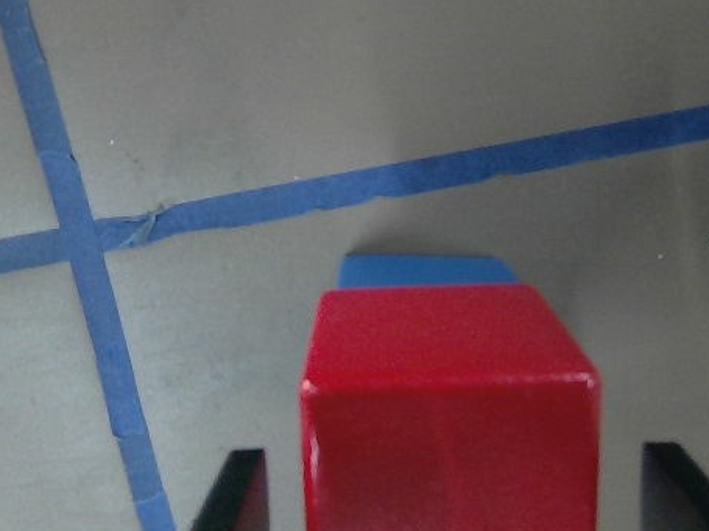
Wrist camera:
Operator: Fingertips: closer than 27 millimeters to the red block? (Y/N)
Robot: N.
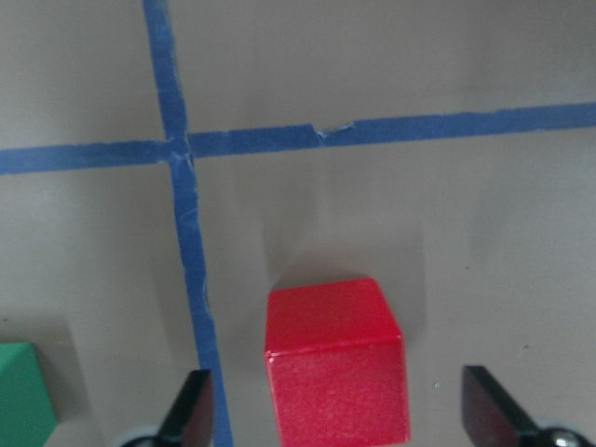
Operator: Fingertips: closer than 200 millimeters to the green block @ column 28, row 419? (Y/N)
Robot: Y.
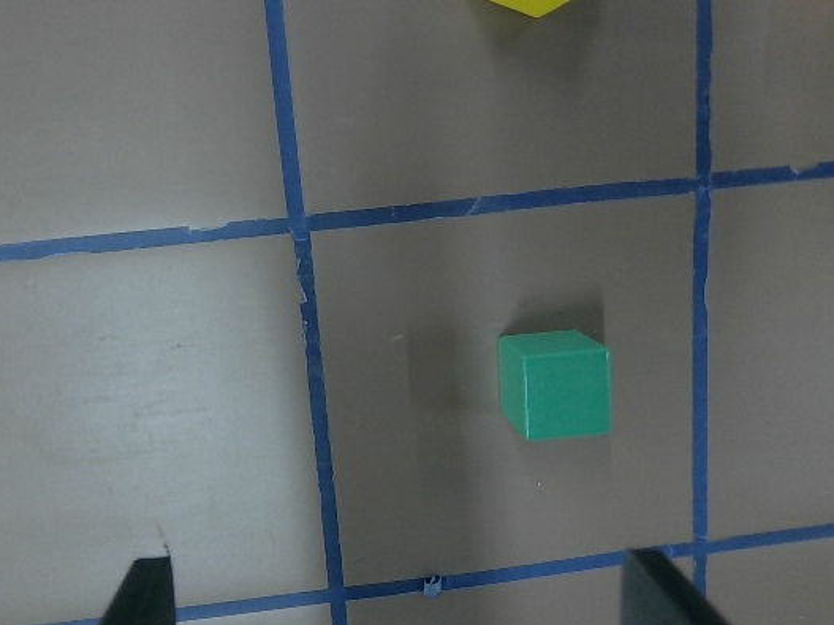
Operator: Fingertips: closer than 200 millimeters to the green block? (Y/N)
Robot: N.
